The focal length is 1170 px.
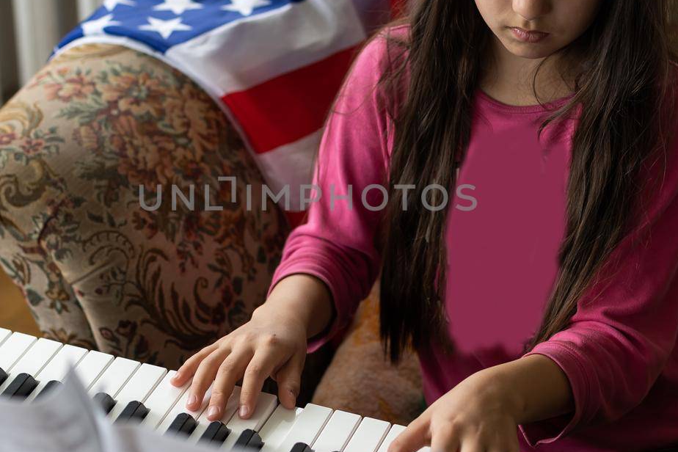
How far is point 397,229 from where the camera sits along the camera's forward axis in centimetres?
110

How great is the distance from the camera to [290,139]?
1.33 meters

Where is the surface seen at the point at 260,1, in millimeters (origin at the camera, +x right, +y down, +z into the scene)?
(-92, -261, 1350)

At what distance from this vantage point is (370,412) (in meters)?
1.21

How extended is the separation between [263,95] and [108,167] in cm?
24

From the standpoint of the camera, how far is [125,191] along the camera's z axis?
1.15 m

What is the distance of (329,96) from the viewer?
1376 mm

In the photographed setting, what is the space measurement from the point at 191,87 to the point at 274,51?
11 cm

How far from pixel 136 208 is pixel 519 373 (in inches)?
17.9

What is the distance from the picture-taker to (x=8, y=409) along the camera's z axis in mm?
644

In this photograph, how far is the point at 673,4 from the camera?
112 cm

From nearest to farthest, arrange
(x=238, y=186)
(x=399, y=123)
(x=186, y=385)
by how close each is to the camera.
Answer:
(x=186, y=385), (x=399, y=123), (x=238, y=186)

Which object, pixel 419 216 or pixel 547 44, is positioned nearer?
pixel 547 44

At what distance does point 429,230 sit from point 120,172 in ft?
1.02

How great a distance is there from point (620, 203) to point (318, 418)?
325mm

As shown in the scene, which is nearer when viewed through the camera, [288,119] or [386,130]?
[386,130]

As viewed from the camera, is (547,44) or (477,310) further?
(477,310)

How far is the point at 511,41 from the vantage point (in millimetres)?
922

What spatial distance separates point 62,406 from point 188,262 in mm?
560

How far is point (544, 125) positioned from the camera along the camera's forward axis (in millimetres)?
1019

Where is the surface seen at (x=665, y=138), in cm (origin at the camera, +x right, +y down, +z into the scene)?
(27, -7, 98)

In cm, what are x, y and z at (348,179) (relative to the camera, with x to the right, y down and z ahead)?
(1, -4, 112)

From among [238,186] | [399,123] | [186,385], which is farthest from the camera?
[238,186]
